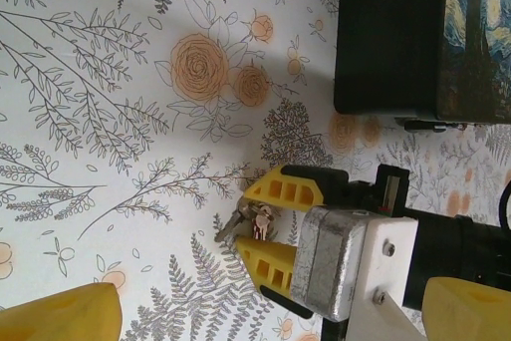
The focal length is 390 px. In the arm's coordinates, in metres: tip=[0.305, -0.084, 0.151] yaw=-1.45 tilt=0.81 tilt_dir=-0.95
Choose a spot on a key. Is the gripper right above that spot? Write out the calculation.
Key: at (236, 221)
Going straight down, the gripper lands at: (85, 206)
Offset right in the image ≈ 0.094 m
Offset up in the image ≈ -0.027 m
Image right, in the arm's axes = (cos(yaw), sin(yaw)) = (cos(-1.45), sin(-1.45)) = (0.121, -0.993)
Image up, in the arm's axes = (-sin(yaw), cos(yaw)) = (0.993, 0.121)
Move = offset right · image right + offset up · image up = 0.094 · (0.121, -0.993) + (-0.027) · (0.993, 0.121) = (-0.015, -0.097) m
Target = tip + move = (0.305, -0.084) + (-0.015, -0.097) = (0.290, -0.181) m
Length of the move = √((-0.015)² + (-0.097)²) = 0.098 m
Lined up (within 0.02 m)? 0.098 ≥ 0.02, so no
